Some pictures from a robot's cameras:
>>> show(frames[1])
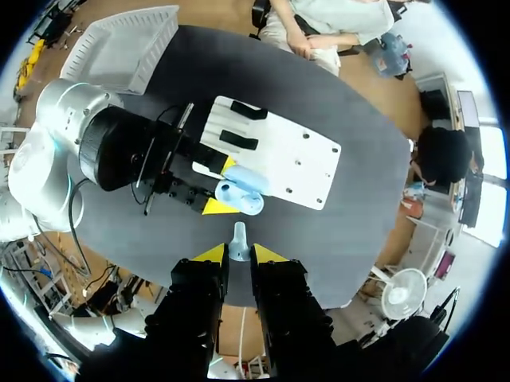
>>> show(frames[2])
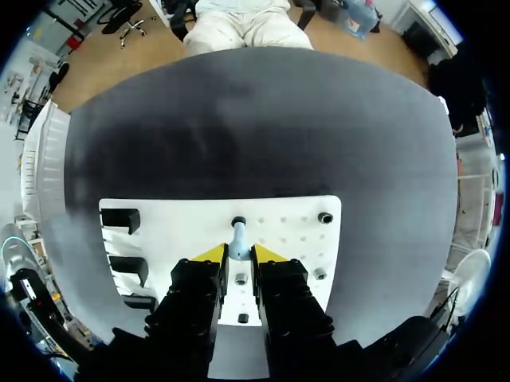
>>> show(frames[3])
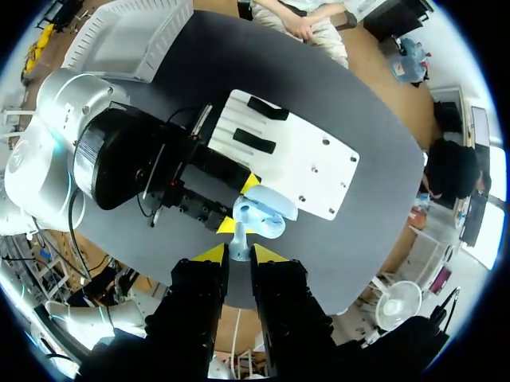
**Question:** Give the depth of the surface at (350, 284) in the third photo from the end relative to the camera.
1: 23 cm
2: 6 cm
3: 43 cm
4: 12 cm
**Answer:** 3

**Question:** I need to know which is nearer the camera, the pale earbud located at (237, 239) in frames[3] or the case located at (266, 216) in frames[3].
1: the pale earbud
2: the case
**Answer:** 1

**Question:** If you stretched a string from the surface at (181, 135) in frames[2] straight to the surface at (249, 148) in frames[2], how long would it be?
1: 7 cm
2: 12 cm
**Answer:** 1

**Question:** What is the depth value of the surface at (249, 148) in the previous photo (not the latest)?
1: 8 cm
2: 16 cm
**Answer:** 2

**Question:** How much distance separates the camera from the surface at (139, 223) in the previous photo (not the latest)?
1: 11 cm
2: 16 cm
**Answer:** 2

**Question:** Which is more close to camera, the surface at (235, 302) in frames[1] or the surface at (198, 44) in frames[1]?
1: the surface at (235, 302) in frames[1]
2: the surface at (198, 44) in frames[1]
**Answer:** 2

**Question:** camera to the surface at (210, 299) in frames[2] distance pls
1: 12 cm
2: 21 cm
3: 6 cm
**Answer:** 3

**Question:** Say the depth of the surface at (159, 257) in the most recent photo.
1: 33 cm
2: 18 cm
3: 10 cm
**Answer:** 1

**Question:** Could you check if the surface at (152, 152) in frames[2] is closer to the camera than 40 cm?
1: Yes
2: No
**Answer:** 1

